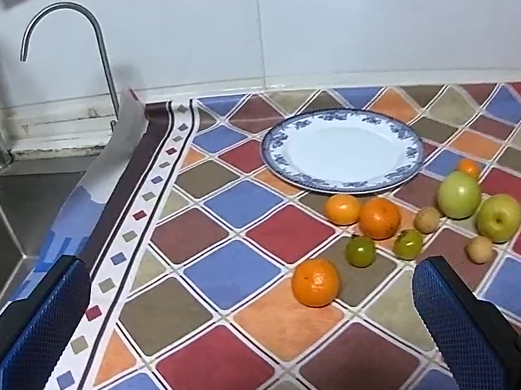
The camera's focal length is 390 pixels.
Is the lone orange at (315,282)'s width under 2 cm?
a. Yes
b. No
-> b
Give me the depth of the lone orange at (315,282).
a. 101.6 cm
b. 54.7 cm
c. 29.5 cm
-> c
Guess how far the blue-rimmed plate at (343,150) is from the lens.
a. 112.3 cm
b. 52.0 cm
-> b
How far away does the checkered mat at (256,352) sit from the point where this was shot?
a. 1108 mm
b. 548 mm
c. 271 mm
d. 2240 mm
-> c
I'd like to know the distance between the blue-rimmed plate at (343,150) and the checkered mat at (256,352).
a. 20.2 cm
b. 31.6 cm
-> b
